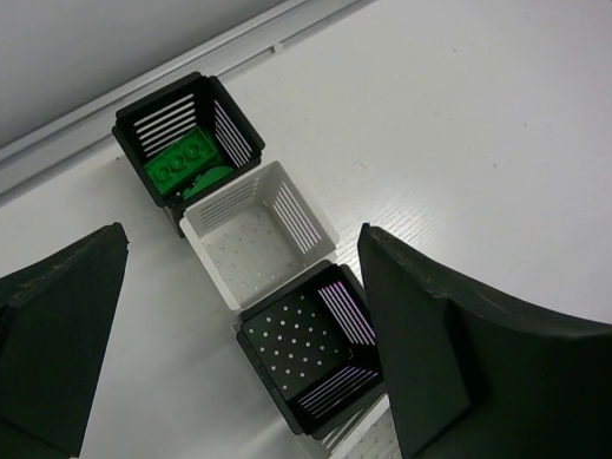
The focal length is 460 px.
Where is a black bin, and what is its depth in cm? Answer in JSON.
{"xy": [158, 119], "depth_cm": 35.5}
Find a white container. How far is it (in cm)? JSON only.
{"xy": [258, 231], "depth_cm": 41.2}
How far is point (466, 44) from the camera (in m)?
0.502
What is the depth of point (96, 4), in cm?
36.8
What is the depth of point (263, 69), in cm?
46.9
